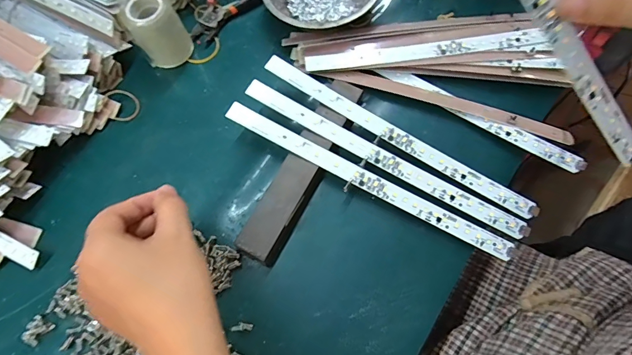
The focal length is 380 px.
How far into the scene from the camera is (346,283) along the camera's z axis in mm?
335

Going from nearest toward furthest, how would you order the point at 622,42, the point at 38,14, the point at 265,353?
1. the point at 622,42
2. the point at 265,353
3. the point at 38,14

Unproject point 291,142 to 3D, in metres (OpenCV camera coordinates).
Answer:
(-0.023, -0.032, 0.358)

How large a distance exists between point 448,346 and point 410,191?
6.44 inches

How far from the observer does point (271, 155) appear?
378 mm

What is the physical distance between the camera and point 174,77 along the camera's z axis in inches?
16.56

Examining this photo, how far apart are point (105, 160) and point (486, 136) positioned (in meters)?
0.382

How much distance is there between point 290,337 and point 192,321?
0.376ft

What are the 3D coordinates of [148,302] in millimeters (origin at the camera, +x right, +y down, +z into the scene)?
(-99, 74, 228)

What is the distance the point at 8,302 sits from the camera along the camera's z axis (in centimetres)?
33.9

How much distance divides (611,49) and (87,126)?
1.459 feet

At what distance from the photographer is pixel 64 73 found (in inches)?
14.91

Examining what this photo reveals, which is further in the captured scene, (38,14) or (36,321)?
(38,14)

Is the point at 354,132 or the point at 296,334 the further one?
the point at 354,132

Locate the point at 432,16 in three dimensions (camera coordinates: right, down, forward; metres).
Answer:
(0.133, -0.182, 0.429)

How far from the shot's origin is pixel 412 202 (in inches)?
13.50

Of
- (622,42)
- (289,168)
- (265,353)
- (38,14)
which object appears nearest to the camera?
(622,42)

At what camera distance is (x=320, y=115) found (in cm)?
36.6

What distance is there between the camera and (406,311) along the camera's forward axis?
0.324m

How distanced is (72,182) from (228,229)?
16.7cm

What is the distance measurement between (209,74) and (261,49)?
6.3 centimetres

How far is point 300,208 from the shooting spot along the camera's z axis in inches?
13.66

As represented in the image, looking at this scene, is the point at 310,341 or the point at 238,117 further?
the point at 238,117
